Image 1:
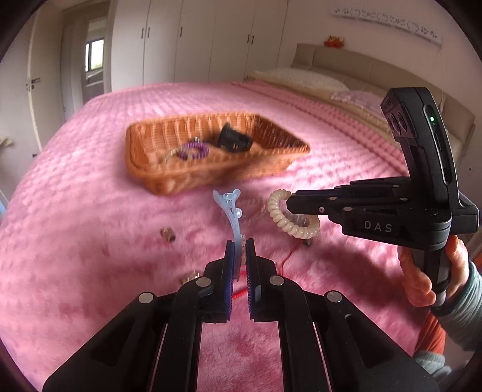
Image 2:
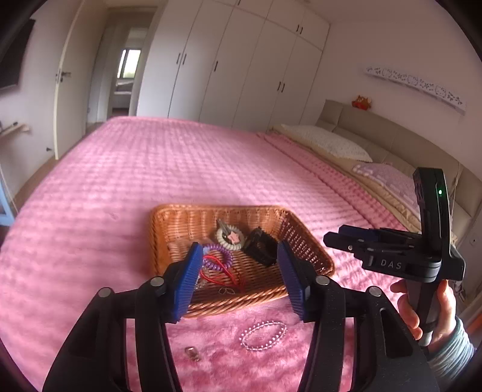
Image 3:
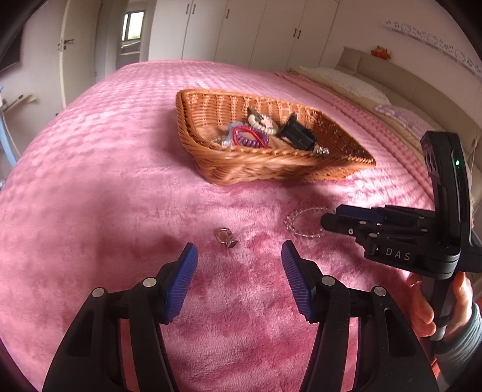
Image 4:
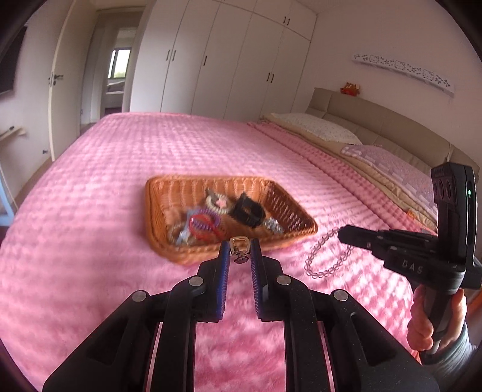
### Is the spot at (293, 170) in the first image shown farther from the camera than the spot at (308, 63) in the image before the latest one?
no

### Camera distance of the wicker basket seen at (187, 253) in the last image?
about 20.3 cm

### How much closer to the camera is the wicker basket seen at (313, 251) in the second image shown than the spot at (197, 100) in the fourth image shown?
151.8 cm

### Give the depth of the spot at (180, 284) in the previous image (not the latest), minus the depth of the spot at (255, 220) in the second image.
-29.5 cm

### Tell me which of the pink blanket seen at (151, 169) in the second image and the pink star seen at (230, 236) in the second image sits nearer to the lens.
the pink star

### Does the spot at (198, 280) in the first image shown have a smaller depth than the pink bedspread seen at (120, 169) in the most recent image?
yes

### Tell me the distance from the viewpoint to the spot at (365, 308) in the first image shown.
about 14.7 cm

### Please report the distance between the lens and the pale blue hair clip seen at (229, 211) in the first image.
about 13.7 cm

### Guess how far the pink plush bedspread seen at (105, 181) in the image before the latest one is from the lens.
about 16.3 cm

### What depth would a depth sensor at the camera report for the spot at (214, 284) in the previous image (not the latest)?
about 12.6 cm

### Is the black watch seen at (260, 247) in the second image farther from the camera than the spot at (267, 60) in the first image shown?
no

